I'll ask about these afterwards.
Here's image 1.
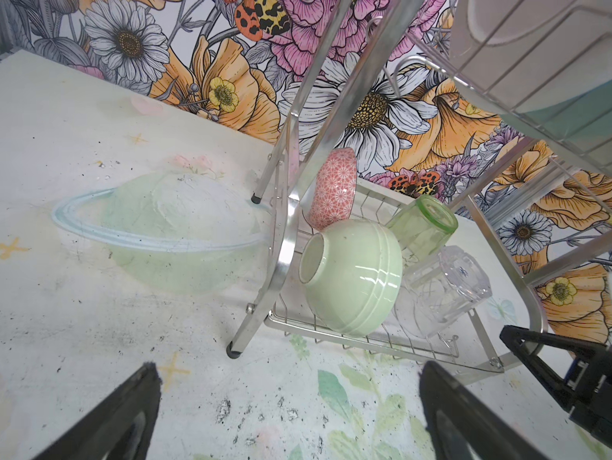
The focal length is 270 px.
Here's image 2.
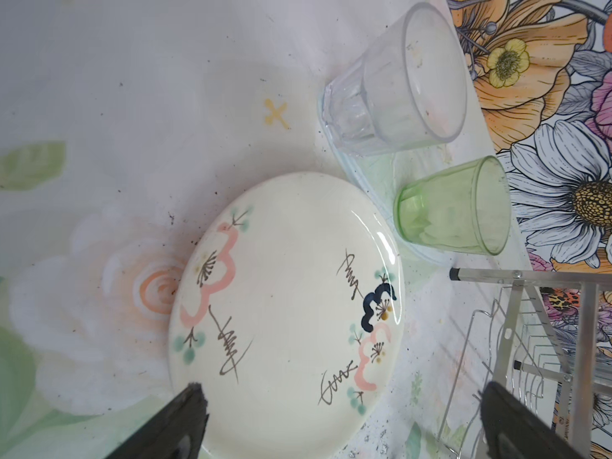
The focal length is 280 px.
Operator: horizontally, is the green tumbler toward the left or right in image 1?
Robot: right
